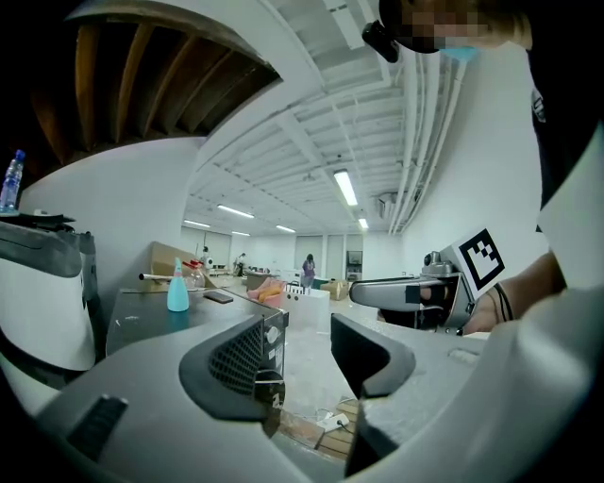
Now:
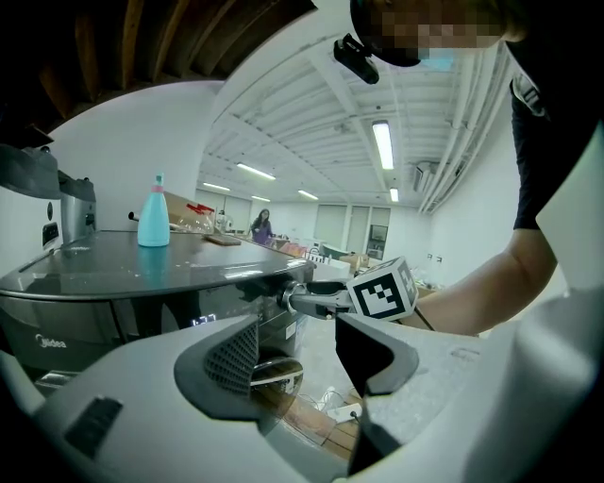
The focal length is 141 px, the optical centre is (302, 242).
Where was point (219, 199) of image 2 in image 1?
[199, 234]
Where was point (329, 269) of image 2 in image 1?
[310, 300]
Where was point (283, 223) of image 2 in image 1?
[264, 255]
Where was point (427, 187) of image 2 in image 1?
[392, 213]
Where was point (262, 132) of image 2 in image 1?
[241, 178]
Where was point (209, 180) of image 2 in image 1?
[191, 217]
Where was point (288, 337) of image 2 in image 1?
[270, 358]
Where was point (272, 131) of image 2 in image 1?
[249, 177]
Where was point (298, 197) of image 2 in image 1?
[277, 231]
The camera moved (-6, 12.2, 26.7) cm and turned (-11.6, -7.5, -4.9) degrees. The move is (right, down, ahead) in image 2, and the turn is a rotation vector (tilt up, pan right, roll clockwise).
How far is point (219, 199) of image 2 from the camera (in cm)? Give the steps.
In image 1: (199, 234)
Lens distortion: too large to triangulate
Estimated depth: about 524.1 cm
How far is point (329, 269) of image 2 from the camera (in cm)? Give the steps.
In image 1: (310, 300)
Lens distortion: small
Corrected for the turn = (310, 300) rotated by (11.6, 7.5, 4.9) degrees = (324, 271)
Shift in x = 324 - 329 = -5 px, too small to triangulate
Estimated depth: about 305.3 cm
